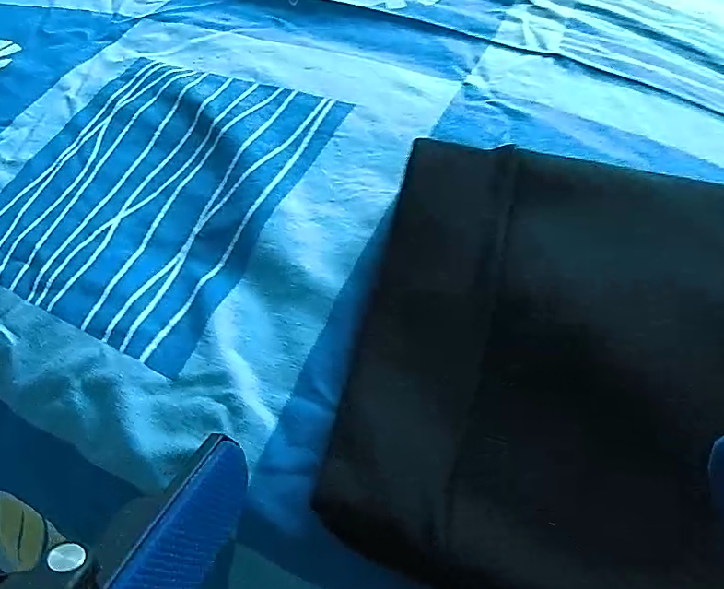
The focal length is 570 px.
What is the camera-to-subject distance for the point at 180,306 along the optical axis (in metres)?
0.20

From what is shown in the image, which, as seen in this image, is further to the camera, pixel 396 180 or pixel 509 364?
pixel 396 180

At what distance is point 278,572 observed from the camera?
0.525ft

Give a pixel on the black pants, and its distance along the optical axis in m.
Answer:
(664, 382), 0.157 m

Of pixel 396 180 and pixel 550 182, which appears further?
pixel 396 180

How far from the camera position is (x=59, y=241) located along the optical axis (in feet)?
0.71

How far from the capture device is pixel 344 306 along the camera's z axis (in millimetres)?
197

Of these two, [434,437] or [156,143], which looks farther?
[156,143]

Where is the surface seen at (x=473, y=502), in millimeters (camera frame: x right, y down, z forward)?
(29, 57, 146)

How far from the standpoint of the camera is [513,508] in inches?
5.68

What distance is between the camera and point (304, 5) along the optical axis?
1.072ft

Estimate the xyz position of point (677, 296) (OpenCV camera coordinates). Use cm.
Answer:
(10.6, 0.1, 17.0)

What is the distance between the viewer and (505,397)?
16.2cm

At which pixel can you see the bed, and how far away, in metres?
(130, 198), 0.233 metres

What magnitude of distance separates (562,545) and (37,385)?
0.610 feet

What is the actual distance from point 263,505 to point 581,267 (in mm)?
128

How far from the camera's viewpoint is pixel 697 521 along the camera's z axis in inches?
5.42

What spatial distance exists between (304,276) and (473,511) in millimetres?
102

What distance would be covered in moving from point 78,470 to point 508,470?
0.480 feet
